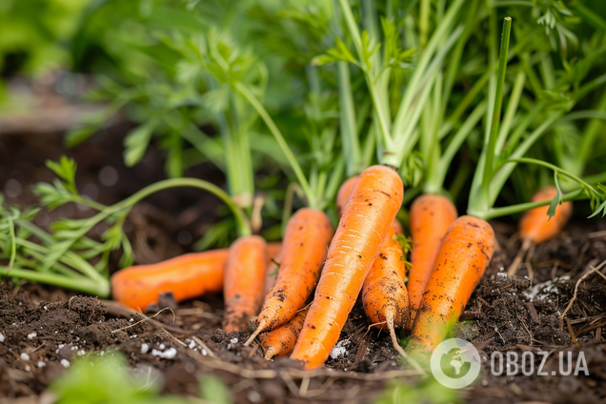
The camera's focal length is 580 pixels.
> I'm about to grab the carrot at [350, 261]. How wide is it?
2.9 cm.
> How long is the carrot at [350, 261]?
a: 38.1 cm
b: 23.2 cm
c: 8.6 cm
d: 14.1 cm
d
